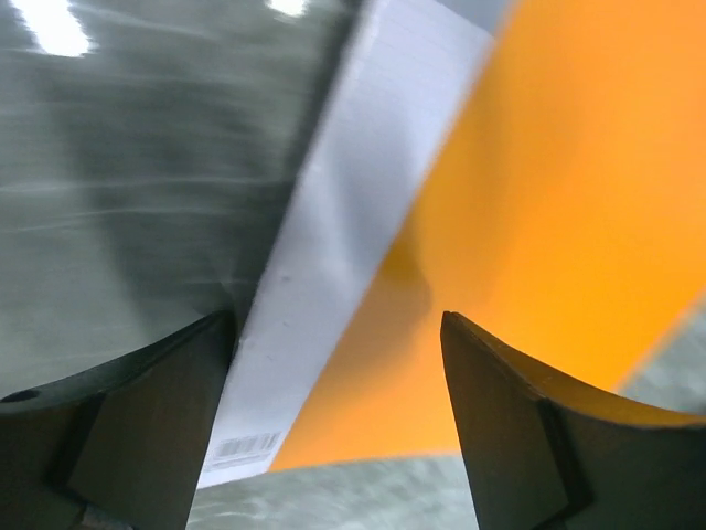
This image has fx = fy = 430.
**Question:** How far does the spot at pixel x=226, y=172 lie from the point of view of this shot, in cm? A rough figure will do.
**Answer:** 12 centimetres or so.

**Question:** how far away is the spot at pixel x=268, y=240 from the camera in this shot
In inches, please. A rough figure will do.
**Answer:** I'd estimate 5 inches.

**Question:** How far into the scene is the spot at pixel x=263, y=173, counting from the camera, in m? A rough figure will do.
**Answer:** That's 0.12 metres.

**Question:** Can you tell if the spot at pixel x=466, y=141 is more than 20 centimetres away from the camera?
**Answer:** no

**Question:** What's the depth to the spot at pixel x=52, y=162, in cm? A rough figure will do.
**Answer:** Its depth is about 11 centimetres.

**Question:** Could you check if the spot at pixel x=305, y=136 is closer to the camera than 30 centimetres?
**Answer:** yes

